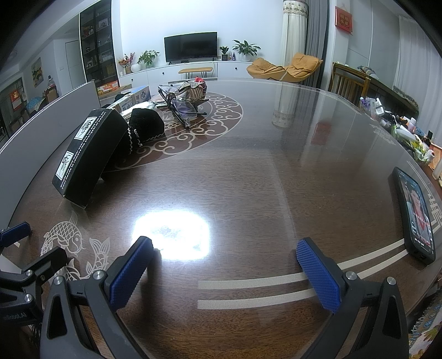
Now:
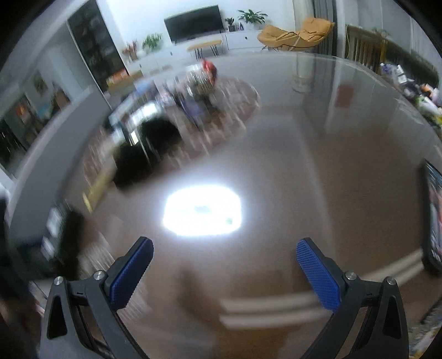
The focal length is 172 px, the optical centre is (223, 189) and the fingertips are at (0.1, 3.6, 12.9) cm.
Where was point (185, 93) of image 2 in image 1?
[177, 97]
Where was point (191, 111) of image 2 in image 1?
[180, 112]
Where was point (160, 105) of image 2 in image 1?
[153, 103]
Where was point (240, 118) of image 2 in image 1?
[225, 125]
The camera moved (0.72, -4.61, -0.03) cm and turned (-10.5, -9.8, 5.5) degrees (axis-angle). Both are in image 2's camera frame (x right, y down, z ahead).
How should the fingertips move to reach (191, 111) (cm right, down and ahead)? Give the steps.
Match in image 1: (180, 112)
Lens distortion: small
Without the rotation = (180, 112) rotated by (10.5, 9.8, -5.5) degrees = (198, 77)
Shift in y = 77 - 111 = -34 px
Pixels from centre = 77 - 189 = -112 px
Depth = (focal length · move down - pixels from centre · move ahead) / shift = (172 · (-4.61) - (-112) · (-0.03)) / (-34) = (-792.92 - 3.36) / (-34) = -796.28 / (-34) = 23.4 cm
Right of the camera ≈ -4.9 cm
Down from the camera ≈ -11.6 cm
Offset = (right, down, depth) - fingertips = (-4.9, -11.6, 23.4) - (0.1, 3.6, 12.9) = (-5.0, -15.2, 10.5) cm
Between the fingers? no
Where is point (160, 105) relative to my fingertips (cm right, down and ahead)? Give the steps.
Match in image 1: (153, 103)
Lens distortion: large, but it has little effect on this depth
Without the rotation = (153, 103) rotated by (10.5, 9.8, -5.5) degrees = (170, 73)
Shift in y = 73 - 105 = -32 px
Pixels from centre = 73 - 189 = -116 px
Depth = (focal length · move down - pixels from centre · move ahead) / shift = (172 · (-4.61) - (-116) · (-0.03)) / (-32) = (-792.92 - 3.48) / (-32) = -796.4 / (-32) = 24.9 cm
Right of the camera ≈ -10.6 cm
Down from the camera ≈ -14.1 cm
Offset = (right, down, depth) - fingertips = (-10.6, -14.1, 24.9) - (0.1, 3.6, 12.9) = (-10.7, -17.7, 12.0) cm
Between the fingers? no
